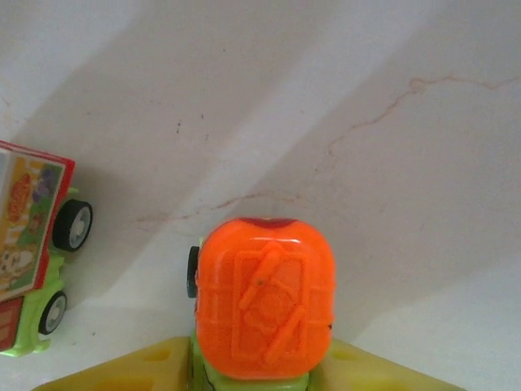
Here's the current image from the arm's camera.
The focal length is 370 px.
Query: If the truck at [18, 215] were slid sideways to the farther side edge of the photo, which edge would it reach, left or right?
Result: Right
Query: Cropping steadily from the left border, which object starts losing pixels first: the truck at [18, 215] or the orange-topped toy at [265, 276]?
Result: The truck
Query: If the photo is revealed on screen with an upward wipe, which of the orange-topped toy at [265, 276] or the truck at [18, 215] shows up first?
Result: The orange-topped toy
